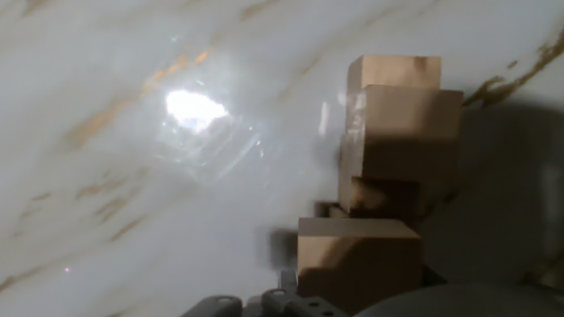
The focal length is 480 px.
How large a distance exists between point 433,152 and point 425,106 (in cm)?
2.4

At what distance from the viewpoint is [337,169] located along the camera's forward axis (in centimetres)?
35.0

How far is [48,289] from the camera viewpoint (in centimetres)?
34.7

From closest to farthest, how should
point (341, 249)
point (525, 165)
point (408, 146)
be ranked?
point (341, 249)
point (408, 146)
point (525, 165)

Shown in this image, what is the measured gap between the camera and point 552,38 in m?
0.35

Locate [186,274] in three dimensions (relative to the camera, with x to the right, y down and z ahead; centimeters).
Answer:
(-7.0, 8.6, 35.1)

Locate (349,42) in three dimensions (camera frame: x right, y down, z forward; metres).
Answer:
(0.048, -0.083, 0.344)

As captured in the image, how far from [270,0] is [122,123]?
0.447ft

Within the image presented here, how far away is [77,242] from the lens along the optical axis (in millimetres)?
345

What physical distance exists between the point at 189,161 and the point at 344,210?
115 mm

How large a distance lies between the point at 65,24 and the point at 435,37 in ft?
0.85

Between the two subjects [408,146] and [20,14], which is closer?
[408,146]

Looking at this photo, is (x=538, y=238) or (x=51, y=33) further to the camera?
(x=538, y=238)

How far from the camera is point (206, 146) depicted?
13.58 inches

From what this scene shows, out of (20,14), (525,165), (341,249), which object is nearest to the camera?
(341,249)

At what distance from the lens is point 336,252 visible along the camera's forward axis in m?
0.17

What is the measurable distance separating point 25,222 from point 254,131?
0.583ft

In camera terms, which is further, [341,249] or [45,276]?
[45,276]

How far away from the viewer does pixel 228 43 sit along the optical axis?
0.34 meters

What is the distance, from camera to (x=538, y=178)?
0.36m

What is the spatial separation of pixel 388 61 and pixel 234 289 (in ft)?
0.64

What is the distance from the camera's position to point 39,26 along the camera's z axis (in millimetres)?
335

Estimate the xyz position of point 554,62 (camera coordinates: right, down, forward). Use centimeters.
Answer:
(19.5, -6.9, 35.2)
